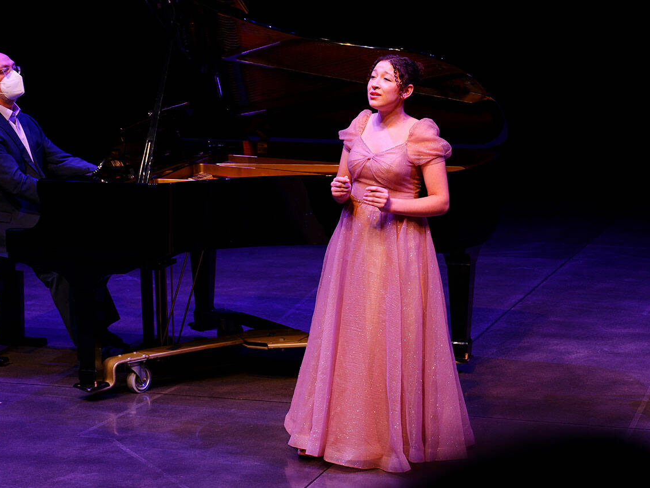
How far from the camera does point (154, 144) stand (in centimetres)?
808

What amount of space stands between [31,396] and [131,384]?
1.40 ft

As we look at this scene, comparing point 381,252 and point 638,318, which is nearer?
point 381,252

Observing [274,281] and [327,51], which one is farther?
[274,281]

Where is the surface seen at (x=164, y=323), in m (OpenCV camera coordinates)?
(-0.75, 0.37, 8.90)

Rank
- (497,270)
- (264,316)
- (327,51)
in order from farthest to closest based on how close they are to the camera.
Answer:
(497,270) → (264,316) → (327,51)

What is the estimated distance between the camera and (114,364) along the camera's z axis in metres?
8.03

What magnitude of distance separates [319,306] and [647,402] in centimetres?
186

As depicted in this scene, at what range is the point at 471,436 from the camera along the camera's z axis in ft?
21.8

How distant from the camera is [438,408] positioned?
6.47 metres

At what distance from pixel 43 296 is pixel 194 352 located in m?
3.20

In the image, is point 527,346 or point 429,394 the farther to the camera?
point 527,346

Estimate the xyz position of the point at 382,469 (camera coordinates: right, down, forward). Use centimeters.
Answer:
(19, 76, 639)

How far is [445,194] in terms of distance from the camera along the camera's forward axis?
20.7 ft

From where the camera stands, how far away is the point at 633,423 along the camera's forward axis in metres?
7.33

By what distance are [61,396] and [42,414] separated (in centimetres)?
47

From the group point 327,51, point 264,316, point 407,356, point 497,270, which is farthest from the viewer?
point 497,270

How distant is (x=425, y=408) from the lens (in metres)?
6.48

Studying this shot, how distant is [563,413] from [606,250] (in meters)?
6.71

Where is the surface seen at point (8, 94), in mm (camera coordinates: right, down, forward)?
(-1538, -726, 9217)

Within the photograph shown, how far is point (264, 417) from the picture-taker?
7.51m

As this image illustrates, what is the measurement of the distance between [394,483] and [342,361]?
48 cm

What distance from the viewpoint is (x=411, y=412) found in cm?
638
